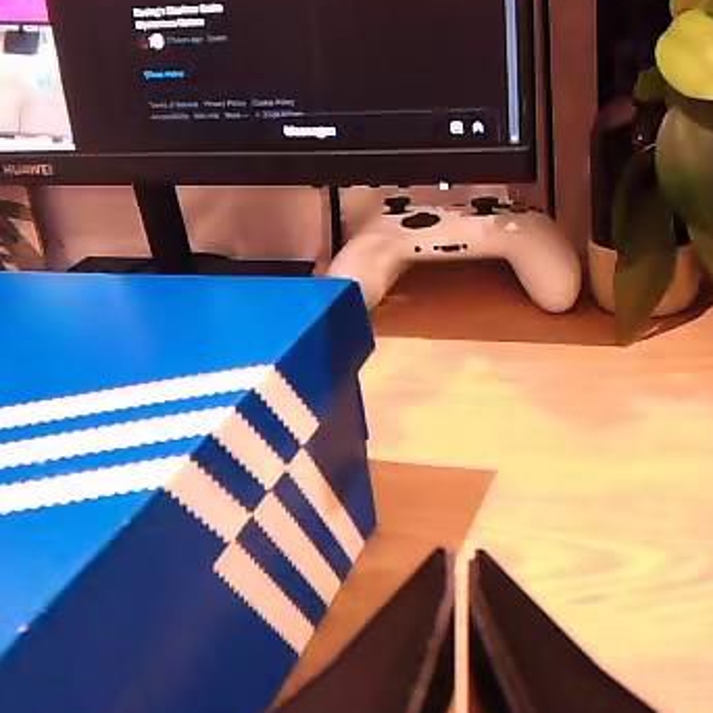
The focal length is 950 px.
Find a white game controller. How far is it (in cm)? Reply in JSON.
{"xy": [488, 228], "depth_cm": 59.1}
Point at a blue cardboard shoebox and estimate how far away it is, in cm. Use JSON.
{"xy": [71, 513], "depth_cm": 23.3}
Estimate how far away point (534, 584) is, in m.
0.37
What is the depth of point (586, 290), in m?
0.60
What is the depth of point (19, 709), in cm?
19.8
